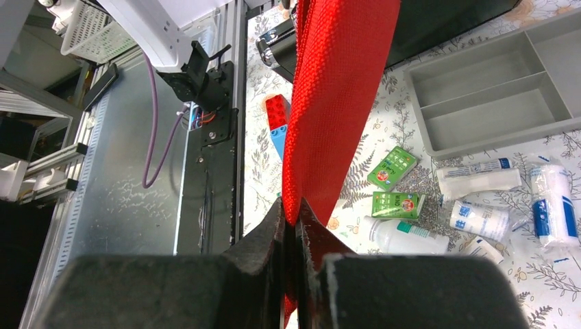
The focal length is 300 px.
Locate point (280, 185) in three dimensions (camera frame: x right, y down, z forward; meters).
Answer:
(-0.021, 0.029, 0.491)

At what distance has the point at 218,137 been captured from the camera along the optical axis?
584 mm

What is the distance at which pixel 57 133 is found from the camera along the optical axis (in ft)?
7.749

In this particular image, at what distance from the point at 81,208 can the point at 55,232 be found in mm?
103

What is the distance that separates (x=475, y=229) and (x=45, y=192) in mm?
1014

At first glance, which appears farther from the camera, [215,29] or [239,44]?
[215,29]

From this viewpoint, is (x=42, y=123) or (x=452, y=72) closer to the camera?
(x=452, y=72)

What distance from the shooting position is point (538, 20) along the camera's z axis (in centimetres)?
39.8

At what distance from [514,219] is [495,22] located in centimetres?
29.0

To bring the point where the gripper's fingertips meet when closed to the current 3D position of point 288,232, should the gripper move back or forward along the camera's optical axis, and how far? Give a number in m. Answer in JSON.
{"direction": "back", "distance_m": 0.035}

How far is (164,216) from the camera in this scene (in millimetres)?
584

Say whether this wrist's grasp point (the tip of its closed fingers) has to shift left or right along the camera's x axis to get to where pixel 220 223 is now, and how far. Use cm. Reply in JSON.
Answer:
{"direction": "left", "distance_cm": 12.7}

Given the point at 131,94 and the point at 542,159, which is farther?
the point at 131,94

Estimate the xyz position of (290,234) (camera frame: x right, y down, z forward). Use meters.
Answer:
(-0.001, 0.026, 0.114)

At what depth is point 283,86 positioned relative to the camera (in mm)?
567

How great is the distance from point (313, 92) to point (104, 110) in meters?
0.949

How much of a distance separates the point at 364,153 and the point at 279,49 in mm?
222

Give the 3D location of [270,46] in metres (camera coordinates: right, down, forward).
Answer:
(-0.022, -0.117, 0.284)

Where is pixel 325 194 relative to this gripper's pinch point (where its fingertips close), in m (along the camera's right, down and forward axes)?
(0.017, -0.005, 0.001)

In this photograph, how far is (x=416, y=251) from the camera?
0.330 metres

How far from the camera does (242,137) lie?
57.0 cm

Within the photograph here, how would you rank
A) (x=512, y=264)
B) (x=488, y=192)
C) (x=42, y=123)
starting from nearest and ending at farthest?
1. (x=512, y=264)
2. (x=488, y=192)
3. (x=42, y=123)

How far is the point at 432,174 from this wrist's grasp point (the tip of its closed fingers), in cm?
30.4

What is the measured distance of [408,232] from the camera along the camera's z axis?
0.340 m

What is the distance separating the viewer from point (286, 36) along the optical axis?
0.274 meters

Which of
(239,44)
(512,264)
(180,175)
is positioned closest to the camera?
(512,264)

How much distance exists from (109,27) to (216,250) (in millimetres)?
768
